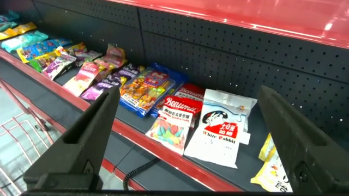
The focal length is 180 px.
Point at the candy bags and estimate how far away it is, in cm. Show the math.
Location: (174, 113)
Endpoints: (163, 145), (187, 98)
Apparent size = √((187 − 163)² + (145 − 98)²) = 53 px
Real size ≈ 16.8 cm
Depth = focal length × real size ÷ apparent size = 180 × 16.8 ÷ 53 = 57.1 cm
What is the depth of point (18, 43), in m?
0.95
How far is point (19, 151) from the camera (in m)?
1.10
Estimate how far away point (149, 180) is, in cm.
84.3
